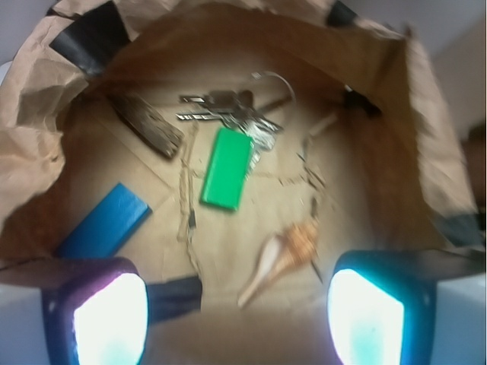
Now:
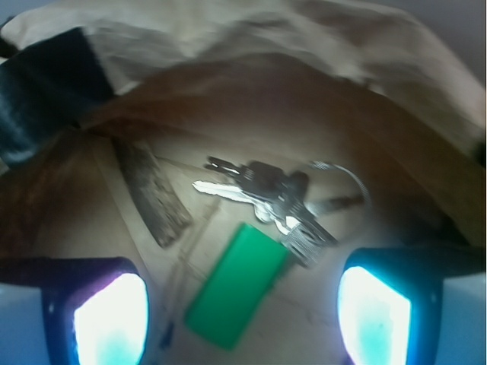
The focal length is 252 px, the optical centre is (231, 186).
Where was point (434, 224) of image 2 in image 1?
[341, 102]
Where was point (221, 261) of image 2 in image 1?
[212, 156]
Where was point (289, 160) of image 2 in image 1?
[235, 83]
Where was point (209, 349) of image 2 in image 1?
[223, 219]
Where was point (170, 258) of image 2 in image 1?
[176, 167]
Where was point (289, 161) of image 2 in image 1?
[235, 84]
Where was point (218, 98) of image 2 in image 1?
[176, 48]
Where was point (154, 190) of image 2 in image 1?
[151, 121]
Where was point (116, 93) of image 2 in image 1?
[130, 39]
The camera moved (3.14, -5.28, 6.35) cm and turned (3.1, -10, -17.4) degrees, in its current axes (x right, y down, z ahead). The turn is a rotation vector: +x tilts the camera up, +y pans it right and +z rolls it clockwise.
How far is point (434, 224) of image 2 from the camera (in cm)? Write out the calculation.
In image 1: (341, 102)
Lens distortion: too large to triangulate
Estimated depth ≈ 15.7 cm
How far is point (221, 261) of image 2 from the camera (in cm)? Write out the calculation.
In image 1: (212, 156)
Lens distortion: small
Without the rotation = (212, 156) rotated by (-3.1, 10, 17.4) degrees = (263, 172)
Parallax in y = 172 − 261 = -89 px
Pixels from centre = 172 − 186 = -14 px
Depth = (focal length × move down − pixels from centre × move ahead) ÷ parallax = (252 × (-5.28) − (-14) × 6.35) ÷ (-89) = (-1330.56 − (-88.9)) ÷ (-89) = -1241.66 ÷ (-89) = 14.0 cm
